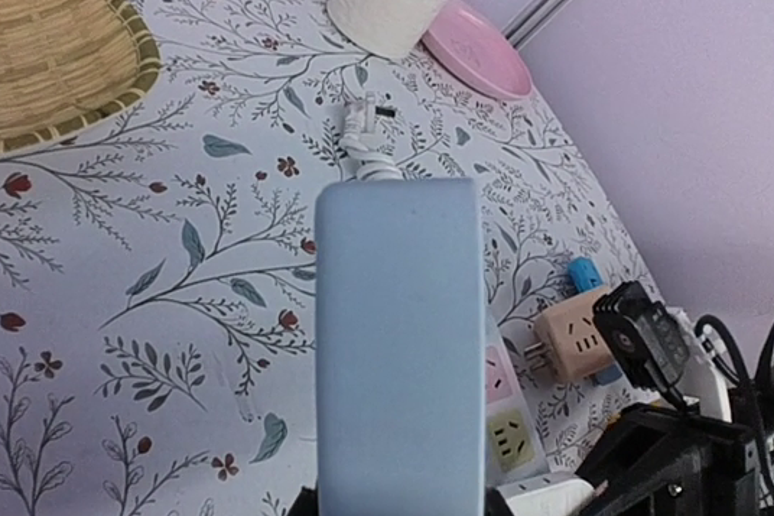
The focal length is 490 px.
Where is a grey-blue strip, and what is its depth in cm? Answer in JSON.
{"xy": [399, 356], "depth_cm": 7.5}
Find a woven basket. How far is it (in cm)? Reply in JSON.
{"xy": [20, 45], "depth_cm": 21.9}
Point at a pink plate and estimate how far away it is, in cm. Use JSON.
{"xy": [475, 52], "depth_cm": 60.3}
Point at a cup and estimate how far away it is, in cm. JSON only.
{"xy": [389, 2], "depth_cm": 40.9}
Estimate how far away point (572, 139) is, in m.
0.728
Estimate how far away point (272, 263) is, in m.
0.274
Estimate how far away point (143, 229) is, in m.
0.234
